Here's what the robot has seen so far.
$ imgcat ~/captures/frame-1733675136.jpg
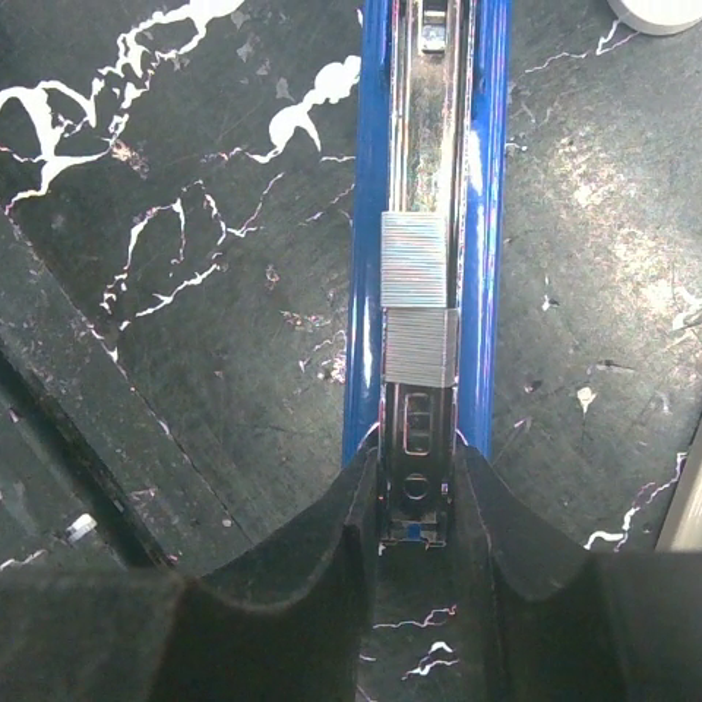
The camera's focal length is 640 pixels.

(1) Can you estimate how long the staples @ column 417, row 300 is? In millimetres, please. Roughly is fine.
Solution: 19mm
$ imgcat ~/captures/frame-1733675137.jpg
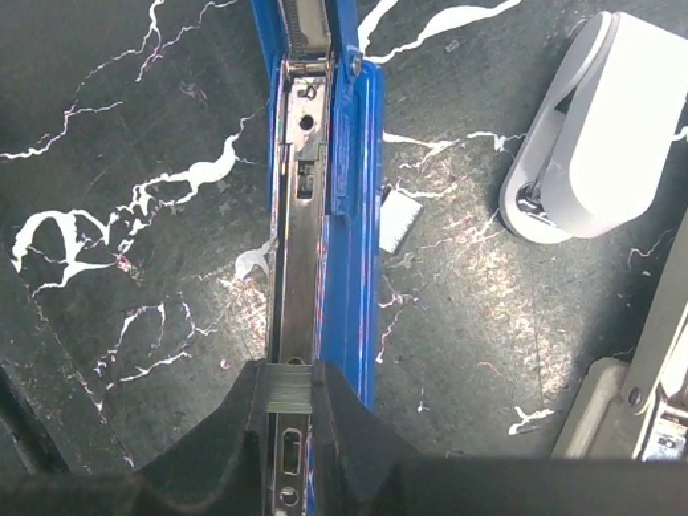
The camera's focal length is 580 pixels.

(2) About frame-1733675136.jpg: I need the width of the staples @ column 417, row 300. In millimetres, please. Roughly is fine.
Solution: 13mm
